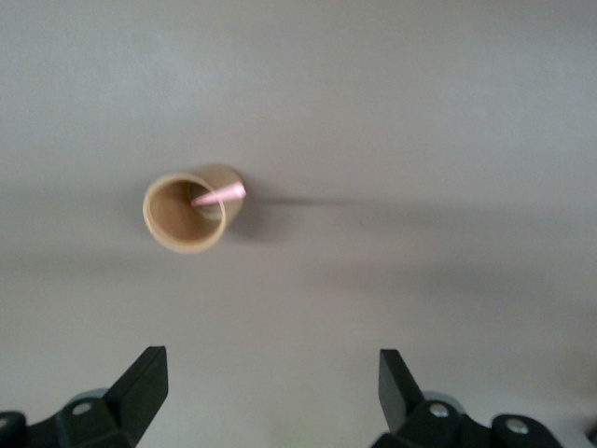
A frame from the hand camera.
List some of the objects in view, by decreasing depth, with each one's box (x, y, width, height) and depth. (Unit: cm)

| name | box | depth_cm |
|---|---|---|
| pink straw | [190, 182, 56, 24] | 43.1 |
| brown cardboard cup | [143, 164, 100, 89] | 40.8 |

